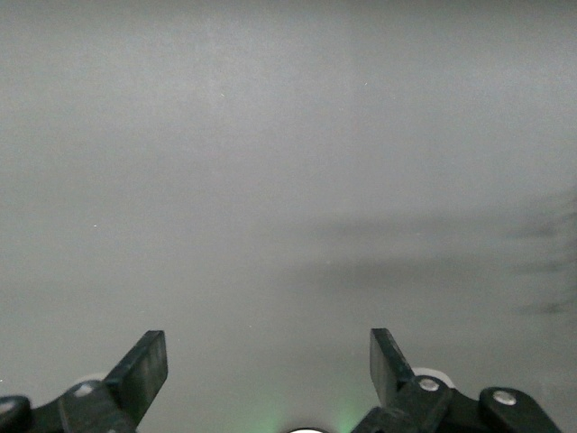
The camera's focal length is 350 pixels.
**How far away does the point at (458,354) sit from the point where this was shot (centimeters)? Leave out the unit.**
64.2

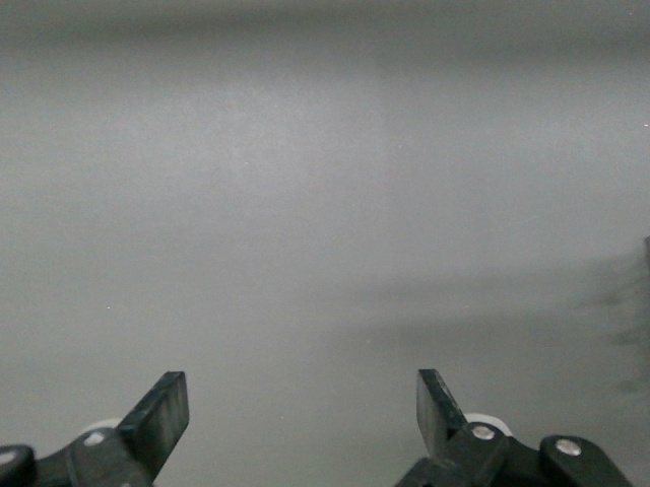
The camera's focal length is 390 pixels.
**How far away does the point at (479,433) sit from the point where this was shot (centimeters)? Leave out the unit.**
10.4

